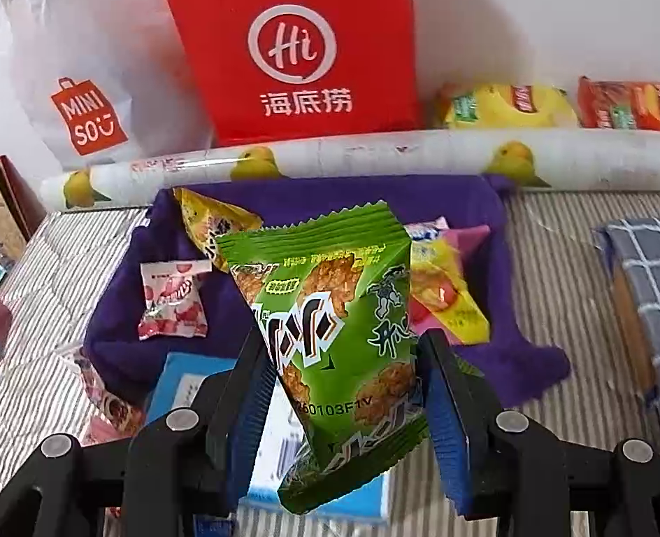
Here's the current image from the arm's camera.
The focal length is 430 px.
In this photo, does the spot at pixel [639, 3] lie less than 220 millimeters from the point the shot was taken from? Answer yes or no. No.
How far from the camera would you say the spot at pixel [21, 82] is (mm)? 389 millimeters.
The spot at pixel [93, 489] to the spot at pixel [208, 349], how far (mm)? 283 millimeters.
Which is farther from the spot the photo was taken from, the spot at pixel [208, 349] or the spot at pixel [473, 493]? The spot at pixel [208, 349].
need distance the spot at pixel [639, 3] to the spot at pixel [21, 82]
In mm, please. 765 millimeters.
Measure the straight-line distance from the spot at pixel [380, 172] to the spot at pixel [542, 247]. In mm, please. 167 millimeters.
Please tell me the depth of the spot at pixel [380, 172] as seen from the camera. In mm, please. 396 millimeters.
